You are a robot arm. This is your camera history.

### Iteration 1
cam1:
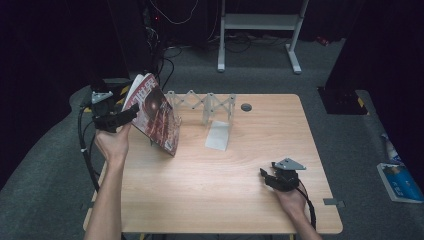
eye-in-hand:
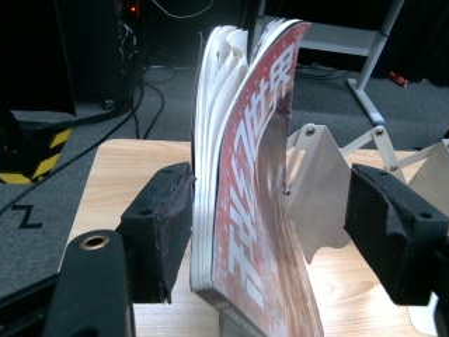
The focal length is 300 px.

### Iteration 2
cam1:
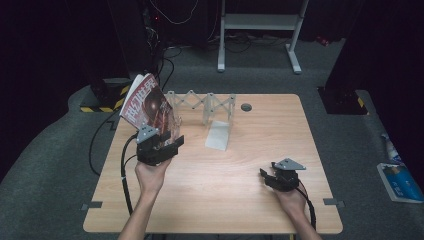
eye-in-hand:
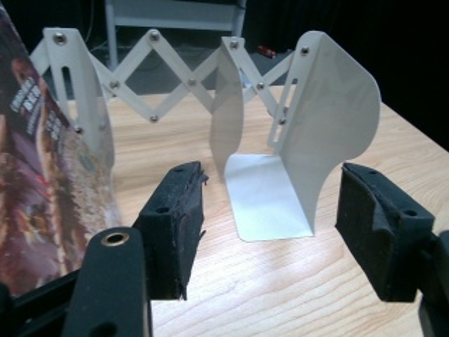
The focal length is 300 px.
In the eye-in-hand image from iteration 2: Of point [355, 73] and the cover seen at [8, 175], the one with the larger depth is point [355, 73].
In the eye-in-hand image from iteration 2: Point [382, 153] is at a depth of 0.5 m.
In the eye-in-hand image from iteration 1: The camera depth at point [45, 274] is 0.9 m.
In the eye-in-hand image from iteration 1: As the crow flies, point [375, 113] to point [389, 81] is 0.6 m.
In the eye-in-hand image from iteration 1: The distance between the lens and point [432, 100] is 2.0 m.
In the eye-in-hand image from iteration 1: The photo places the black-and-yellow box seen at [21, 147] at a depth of 1.2 m.
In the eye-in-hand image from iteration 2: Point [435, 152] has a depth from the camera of 0.5 m.
